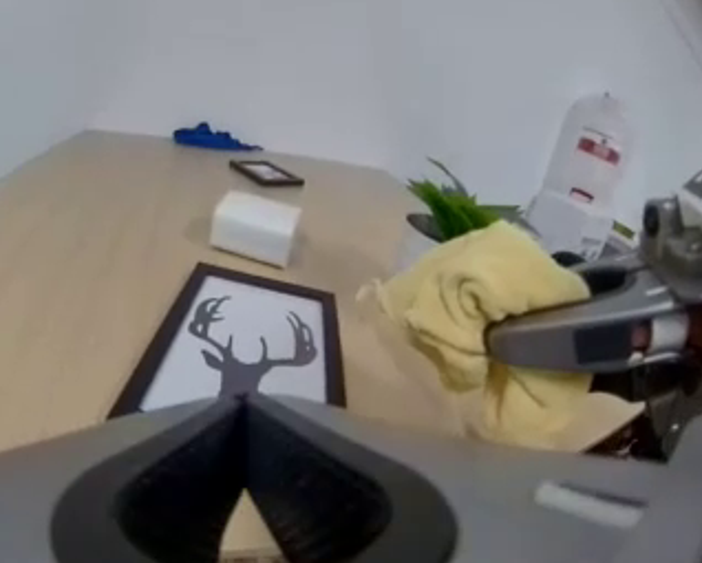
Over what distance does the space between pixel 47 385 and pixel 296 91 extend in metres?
1.00

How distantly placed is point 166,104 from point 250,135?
0.28 metres

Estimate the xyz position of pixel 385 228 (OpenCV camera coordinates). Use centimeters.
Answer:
(6.6, -9.8, 64.4)

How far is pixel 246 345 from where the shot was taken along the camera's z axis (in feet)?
0.86

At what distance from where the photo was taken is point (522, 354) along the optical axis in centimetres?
19.1

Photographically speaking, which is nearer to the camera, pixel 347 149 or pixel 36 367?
pixel 36 367

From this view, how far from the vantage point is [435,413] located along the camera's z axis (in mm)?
290

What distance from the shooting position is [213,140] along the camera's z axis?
2.734 ft

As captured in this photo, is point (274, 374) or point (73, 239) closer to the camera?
point (274, 374)

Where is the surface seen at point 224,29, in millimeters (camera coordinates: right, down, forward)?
(-309, -714, 733)

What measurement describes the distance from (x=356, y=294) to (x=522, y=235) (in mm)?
234

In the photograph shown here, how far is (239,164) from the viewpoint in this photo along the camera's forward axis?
72.4cm

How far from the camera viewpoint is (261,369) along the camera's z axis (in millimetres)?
249

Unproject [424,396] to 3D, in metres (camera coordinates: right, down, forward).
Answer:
(0.067, 0.100, 0.304)

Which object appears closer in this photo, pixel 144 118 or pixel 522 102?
pixel 144 118

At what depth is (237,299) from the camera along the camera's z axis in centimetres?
30.5

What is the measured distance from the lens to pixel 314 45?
859 millimetres

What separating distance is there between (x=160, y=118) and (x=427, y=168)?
3.123ft

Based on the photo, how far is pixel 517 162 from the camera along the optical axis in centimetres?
140.0

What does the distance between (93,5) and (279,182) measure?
0.76 meters

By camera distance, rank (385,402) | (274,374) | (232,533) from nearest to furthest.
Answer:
1. (232,533)
2. (274,374)
3. (385,402)

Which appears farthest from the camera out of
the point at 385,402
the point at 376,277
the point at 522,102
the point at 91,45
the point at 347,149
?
the point at 522,102

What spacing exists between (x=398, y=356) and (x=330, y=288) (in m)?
0.11
